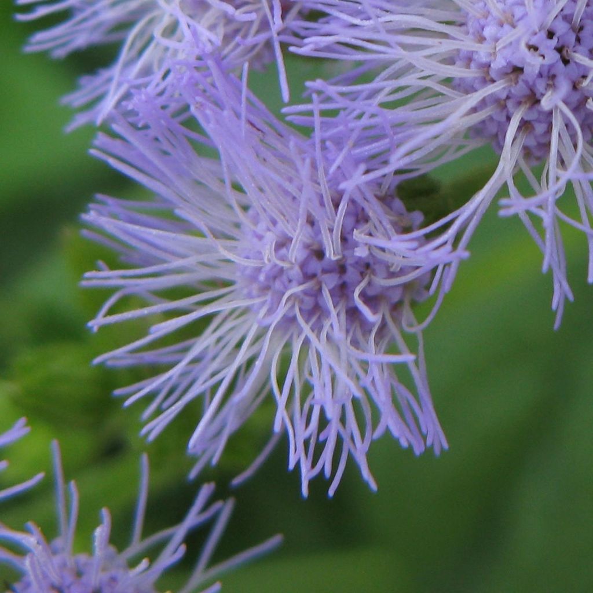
Input: gripper aperture needed for the eupatorium coelestinum flower at (x=263, y=285), in cm? Answer in JSON.
Output: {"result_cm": 1.1}
